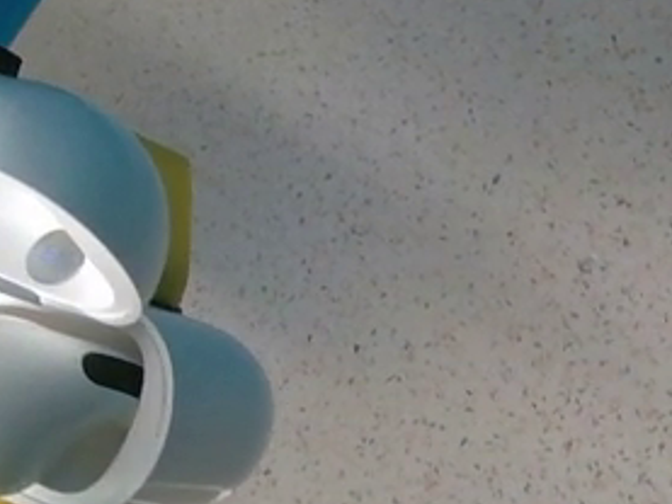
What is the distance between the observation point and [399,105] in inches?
19.51

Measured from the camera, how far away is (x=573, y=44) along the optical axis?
456mm

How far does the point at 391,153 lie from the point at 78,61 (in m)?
0.261

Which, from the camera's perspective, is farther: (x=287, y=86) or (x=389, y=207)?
(x=287, y=86)

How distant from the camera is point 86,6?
65.5 centimetres

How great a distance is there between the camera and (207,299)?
51.8 centimetres

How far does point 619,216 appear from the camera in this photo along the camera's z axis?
41.6 centimetres

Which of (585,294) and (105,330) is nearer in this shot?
(105,330)

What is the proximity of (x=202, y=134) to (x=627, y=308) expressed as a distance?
27.3 cm

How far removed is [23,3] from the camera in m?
0.703

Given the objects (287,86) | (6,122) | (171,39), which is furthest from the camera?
(171,39)

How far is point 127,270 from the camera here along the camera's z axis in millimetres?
81

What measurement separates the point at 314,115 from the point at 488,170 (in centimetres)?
11.4

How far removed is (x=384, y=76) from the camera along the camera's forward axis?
50.7 centimetres

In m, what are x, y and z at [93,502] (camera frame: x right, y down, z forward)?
(-0.022, 0.023, 0.088)

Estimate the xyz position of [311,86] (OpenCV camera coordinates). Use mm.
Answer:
(-13, -92, 530)

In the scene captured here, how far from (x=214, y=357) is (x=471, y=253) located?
36.2 centimetres

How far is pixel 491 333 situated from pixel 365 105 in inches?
5.87

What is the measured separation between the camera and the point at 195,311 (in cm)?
51.9

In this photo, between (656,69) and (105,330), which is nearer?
(105,330)

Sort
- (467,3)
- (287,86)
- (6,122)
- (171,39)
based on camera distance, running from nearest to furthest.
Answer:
(6,122), (467,3), (287,86), (171,39)

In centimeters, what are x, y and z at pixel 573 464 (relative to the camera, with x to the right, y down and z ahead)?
(9.9, 8.8, 39.1)

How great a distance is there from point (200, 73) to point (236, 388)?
50.3 centimetres
